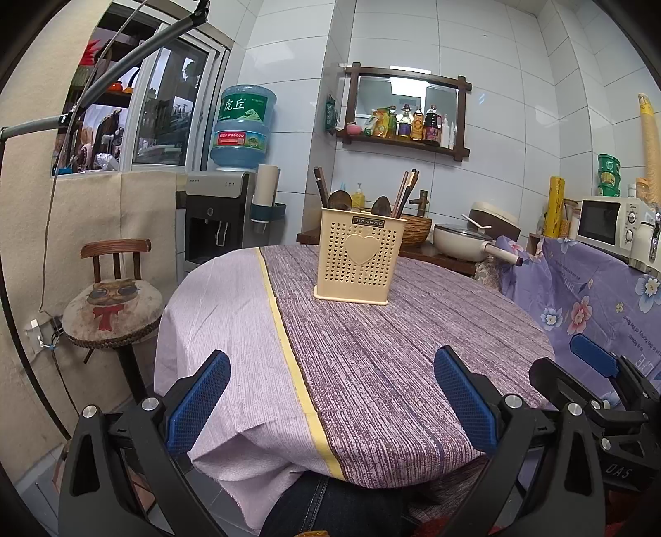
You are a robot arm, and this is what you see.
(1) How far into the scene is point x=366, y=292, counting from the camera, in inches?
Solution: Approx. 17.3 in.
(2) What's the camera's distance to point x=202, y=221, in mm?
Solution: Approx. 994 mm.
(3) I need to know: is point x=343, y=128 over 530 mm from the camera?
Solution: Yes.
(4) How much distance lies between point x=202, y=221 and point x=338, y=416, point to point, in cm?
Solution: Approx. 105.0 cm.
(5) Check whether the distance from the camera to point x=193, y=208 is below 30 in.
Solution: No.
